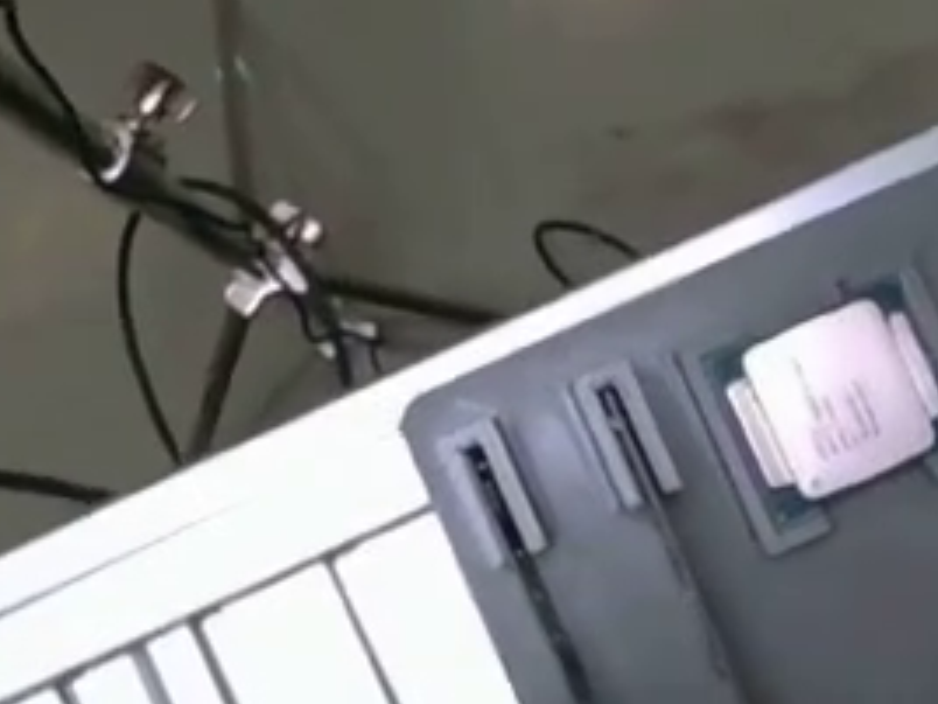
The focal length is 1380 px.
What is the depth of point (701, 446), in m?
0.36
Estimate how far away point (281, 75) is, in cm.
123.4
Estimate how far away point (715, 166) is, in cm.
123.4
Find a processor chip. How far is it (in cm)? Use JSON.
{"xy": [834, 397], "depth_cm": 34.6}
